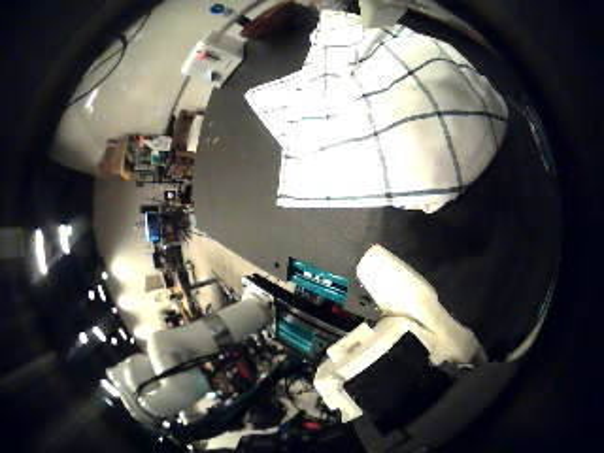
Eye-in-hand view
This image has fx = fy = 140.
more distant: the surface at <223, 321> or the surface at <287, 336>:
surface at <287, 336>
true distance the surface at <287, 336> to the surface at <336, 263> (centimetres):
33.2
estimated depth of the surface at <412, 202> (centimetres):
9.3
the surface at <236, 282> camera distance (centimetres):
179.0
the surface at <336, 263> depth value (centimetres):
16.7
Euclidean distance the surface at <223, 321> to the surface at <346, 223> (centimetres):
34.3
the surface at <346, 223> distance to camera (centimetres):
15.8
distance from the surface at <253, 123> to the surface at <236, 282> (centimetres):
200.4
